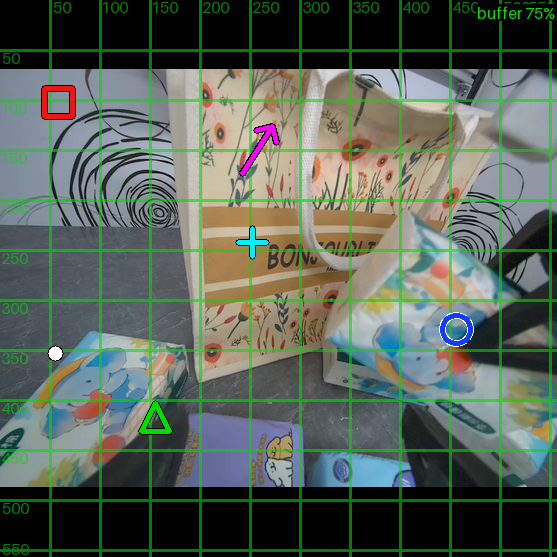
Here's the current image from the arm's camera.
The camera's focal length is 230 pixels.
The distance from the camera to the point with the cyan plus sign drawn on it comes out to twenty-four centimetres.
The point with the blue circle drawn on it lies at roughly thirteen centimetres from the camera.
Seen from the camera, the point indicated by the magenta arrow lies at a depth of twenty centimetres.
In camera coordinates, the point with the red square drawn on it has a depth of forty-one centimetres.
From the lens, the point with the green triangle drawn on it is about twenty centimetres away.
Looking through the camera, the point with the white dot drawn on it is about twenty-eight centimetres away.
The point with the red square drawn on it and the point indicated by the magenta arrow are forty-three centimetres apart.
